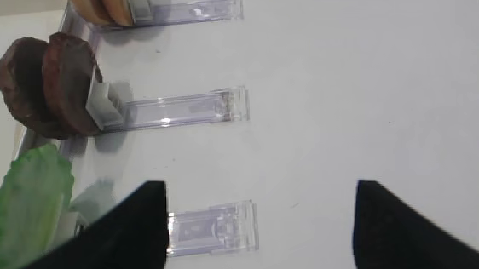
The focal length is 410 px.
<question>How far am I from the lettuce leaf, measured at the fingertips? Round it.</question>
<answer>8 inches</answer>
